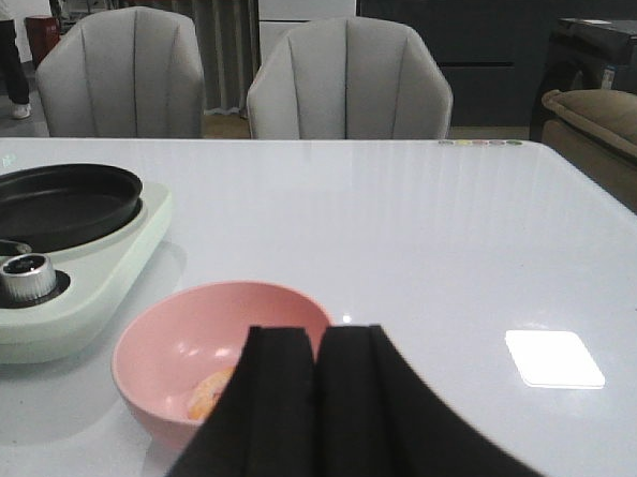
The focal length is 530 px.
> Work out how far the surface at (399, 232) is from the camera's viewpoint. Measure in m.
The z-distance from the camera to the surface at (399, 232) is 0.596 meters.
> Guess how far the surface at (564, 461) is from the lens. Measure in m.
The surface at (564, 461) sits 0.324 meters from the camera.
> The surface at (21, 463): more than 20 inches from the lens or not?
No.
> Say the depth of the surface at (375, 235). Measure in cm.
The camera is separated from the surface at (375, 235) by 58.8 centimeters.
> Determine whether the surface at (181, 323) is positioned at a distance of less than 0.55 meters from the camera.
Yes.
